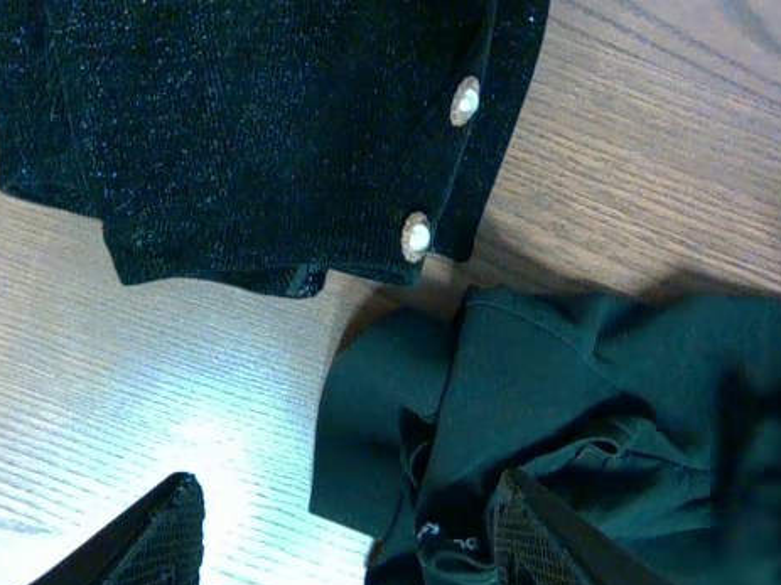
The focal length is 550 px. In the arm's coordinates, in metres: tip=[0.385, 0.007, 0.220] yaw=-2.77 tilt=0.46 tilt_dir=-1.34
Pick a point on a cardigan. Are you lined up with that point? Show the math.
Cardigan: at (230, 137)
Where the gripper would land: (307, 360)
Offset right in the image ≈ -0.041 m
Offset up in the image ≈ 0.116 m
Image right, in the arm's axes = (cos(yaw), sin(yaw)) = (cos(-2.77), sin(-2.77)) = (-0.932, -0.363)
Image up, in the arm's axes = (-sin(yaw), cos(yaw)) = (0.363, -0.932)
Move = offset right × image right + offset up × image up = -0.041 × (-0.932, -0.363) + 0.116 × (0.363, -0.932) = (0.080, -0.093) m
New position = tip + move = (0.385, 0.007) + (0.080, -0.093) = (0.465, -0.086) m
Distance to move = √(0.080² + (-0.093)²) = 0.123 m
Lined up (within 0.02 m)? 0.123 ≥ 0.02, so no
